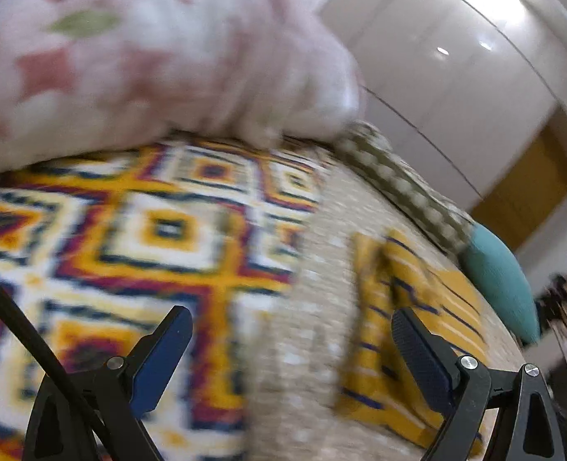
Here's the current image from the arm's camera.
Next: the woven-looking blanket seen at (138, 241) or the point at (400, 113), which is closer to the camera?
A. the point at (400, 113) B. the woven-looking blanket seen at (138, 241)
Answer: B
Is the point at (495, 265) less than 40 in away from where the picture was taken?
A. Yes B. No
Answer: A
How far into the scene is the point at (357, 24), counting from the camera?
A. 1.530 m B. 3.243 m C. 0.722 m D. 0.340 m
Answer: A
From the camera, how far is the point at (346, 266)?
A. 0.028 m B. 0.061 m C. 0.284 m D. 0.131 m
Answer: C
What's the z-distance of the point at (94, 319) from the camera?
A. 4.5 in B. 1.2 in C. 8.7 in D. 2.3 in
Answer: A
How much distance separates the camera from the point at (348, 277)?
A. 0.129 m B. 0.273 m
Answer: B
